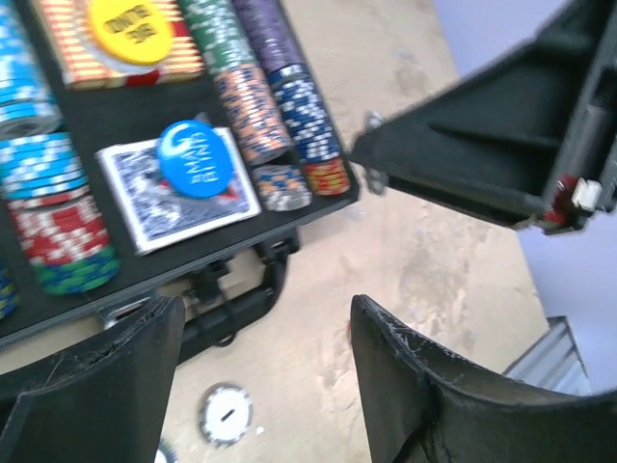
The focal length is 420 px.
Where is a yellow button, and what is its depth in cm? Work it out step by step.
Position in the image: (131, 29)
Edges: (93, 32), (172, 32)
Apparent size = 172 − 93 = 79 px
Actual size ≈ 4.9 cm
Distance from the camera = focal length × actual size / apparent size = 420 × 4.9 / 79 = 26.1 cm
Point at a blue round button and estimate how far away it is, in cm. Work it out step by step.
Position in the image: (197, 168)
Edges: (175, 123), (212, 196)
Apparent size = √((212 − 175)² + (196 − 123)²) = 82 px
Actual size ≈ 5.0 cm
Distance from the camera = focal length × actual size / apparent size = 420 × 5.0 / 82 = 25.6 cm
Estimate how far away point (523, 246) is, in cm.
67.0
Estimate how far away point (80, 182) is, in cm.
22.4
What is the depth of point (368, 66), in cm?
52.5
